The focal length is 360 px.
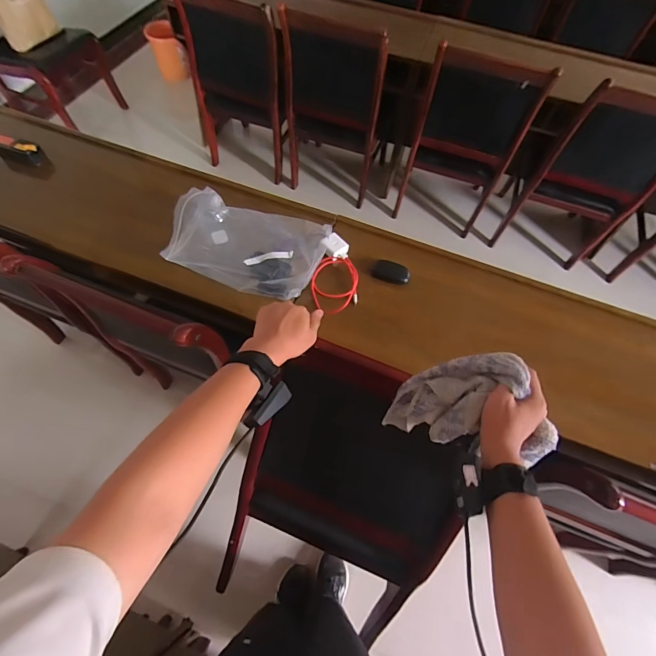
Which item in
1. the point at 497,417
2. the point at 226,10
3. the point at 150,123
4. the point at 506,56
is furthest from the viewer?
the point at 150,123

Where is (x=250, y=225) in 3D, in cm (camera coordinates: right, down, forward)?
(-19.2, -25.4, 90.7)

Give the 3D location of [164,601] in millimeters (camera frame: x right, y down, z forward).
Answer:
(-489, 818, 1092)

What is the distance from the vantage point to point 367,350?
0.899m

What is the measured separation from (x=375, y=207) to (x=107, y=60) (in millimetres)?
1558

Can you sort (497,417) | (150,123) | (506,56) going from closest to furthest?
(497,417), (506,56), (150,123)

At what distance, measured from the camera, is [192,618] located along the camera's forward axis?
3.584 ft

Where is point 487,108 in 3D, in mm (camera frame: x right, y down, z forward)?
(700, -963, 1598)

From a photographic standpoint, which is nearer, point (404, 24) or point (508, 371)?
point (508, 371)

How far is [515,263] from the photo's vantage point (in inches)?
78.35

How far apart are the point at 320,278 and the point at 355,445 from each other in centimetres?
40.6

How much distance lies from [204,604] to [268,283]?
1012 mm

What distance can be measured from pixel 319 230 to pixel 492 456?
2.180 feet

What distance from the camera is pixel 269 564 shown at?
3.894 ft

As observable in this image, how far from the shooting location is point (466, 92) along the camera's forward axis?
1602 mm

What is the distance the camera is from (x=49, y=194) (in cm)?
101.0

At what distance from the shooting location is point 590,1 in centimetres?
175.6

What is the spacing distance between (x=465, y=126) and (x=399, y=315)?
126.4 cm

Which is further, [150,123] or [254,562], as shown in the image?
[150,123]

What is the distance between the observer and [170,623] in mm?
1072

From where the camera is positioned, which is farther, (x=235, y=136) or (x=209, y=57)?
(x=235, y=136)

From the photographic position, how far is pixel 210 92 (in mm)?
1919

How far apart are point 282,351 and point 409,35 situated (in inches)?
67.46
